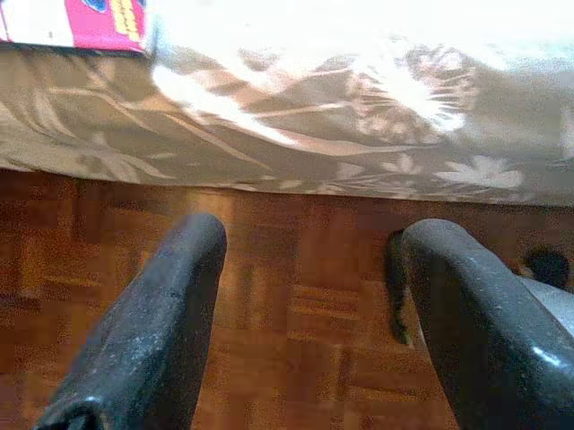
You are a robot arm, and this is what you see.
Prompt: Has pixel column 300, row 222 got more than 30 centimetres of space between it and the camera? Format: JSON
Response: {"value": true}

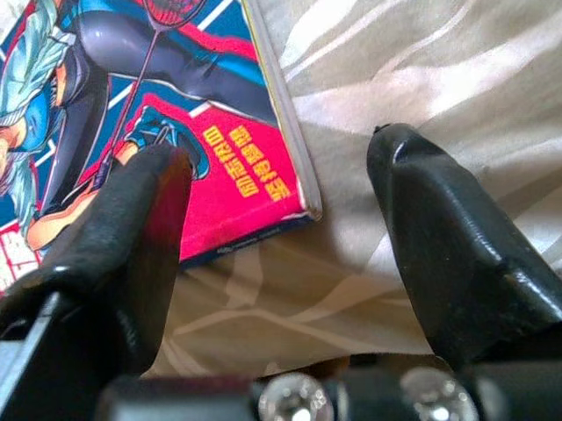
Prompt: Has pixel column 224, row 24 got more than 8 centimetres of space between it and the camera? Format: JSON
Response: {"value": true}

